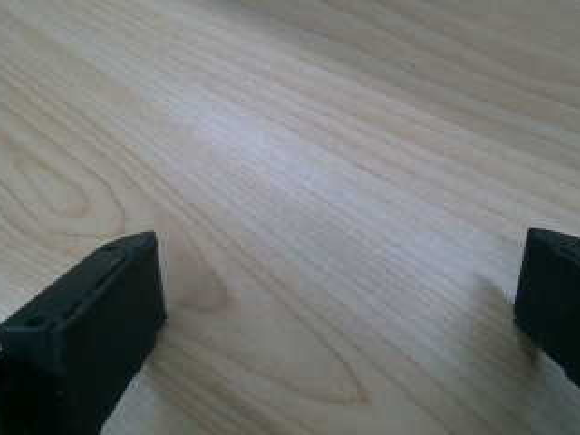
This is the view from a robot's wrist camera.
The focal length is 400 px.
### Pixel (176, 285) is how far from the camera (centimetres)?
The depth is 10.4 centimetres.

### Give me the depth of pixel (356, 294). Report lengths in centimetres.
10.1 centimetres or so.

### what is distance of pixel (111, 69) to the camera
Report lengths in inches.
Around 5.5 inches.

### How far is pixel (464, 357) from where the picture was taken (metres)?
0.093 metres or so.

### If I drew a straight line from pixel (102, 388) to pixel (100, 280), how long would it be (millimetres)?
Close to 17 millimetres.

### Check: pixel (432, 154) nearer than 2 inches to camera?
No.

